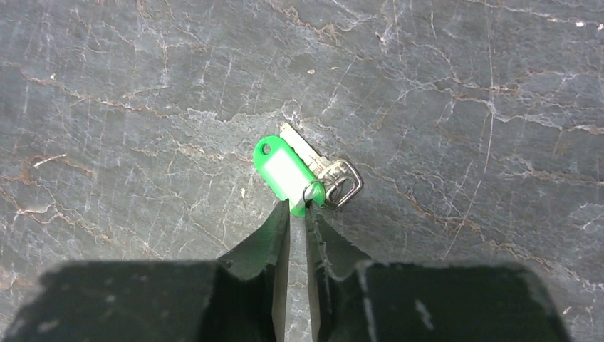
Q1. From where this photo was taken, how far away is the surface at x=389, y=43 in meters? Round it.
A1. 0.15 meters

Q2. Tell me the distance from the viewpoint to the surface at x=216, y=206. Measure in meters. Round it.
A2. 0.18 meters

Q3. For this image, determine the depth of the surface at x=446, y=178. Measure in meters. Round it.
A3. 0.14 meters

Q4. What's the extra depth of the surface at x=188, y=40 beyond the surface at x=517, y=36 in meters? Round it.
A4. 0.05 meters

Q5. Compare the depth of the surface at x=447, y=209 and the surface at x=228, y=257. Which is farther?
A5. The surface at x=447, y=209

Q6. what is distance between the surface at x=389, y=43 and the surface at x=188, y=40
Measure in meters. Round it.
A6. 0.12 meters

